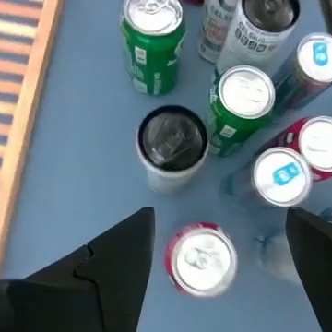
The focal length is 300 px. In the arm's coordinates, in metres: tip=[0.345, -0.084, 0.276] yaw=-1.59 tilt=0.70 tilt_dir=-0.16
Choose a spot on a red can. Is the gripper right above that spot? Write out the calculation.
Red can: pixel (200, 260)
Going straight down, the gripper lands at: (186, 250)
Offset right in the image: about 0.011 m
Offset up in the image: about -0.007 m
Image right, in the arm's axes = (cos(yaw), sin(yaw)) = (cos(-1.59), sin(-1.59)) = (-0.019, -1.000)
Image up, in the arm's axes = (-sin(yaw), cos(yaw)) = (1.000, -0.019)
Move = offset right * image right + offset up * image up = 0.011 * (-0.019, -1.000) + (-0.007) * (1.000, -0.019) = (-0.007, -0.011) m
New position = tip + move = (0.345, -0.084) + (-0.007, -0.011) = (0.338, -0.095) m
Length of the move = sqrt((-0.007)^2 + (-0.011)^2) = 0.013 m
Lined up (within 0.02 m)? 0.013 < 0.02, so yes
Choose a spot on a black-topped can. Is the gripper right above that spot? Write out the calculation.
Black-topped can: pixel (170, 148)
Going straight down, the gripper lands at: (186, 250)
Offset right in the image: about -0.015 m
Offset up in the image: about 0.075 m
Image right, in the arm's axes = (cos(yaw), sin(yaw)) = (cos(-1.59), sin(-1.59)) = (-0.019, -1.000)
Image up, in the arm's axes = (-sin(yaw), cos(yaw)) = (1.000, -0.019)
Move = offset right * image right + offset up * image up = -0.015 * (-0.019, -1.000) + 0.075 * (1.000, -0.019) = (0.075, 0.014) m
New position = tip + move = (0.345, -0.084) + (0.075, 0.014) = (0.420, -0.070) m
Length of the move = sqrt(0.075^2 + 0.014^2) = 0.076 m
Lined up (within 0.02 m)? 0.076 >= 0.02, so no
